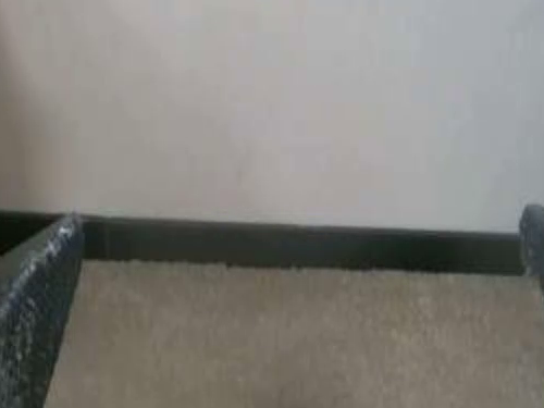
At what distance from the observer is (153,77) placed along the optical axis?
0.644 m

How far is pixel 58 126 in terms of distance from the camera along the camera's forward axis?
0.679 m

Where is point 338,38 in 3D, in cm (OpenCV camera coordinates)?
(8.0, -14.8, 63.8)

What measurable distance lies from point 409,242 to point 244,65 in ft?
1.026

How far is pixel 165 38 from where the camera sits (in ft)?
2.049

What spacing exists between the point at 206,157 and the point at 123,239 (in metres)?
0.160

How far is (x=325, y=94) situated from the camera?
2.182 ft

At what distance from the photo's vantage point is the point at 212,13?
616 millimetres

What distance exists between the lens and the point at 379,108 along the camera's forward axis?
67.8 cm

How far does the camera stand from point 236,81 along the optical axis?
2.135ft

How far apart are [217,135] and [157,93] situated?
3.33 inches

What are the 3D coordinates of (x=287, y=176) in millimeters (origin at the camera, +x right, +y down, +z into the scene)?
(20, -27, 706)

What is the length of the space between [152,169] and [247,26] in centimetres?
19.6

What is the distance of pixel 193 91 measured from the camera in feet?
2.139

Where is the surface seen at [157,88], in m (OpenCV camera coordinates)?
(-0.143, -0.107, 0.652)

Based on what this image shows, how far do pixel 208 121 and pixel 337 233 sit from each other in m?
0.223

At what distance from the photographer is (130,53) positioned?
633 mm

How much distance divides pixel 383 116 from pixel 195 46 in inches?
9.73
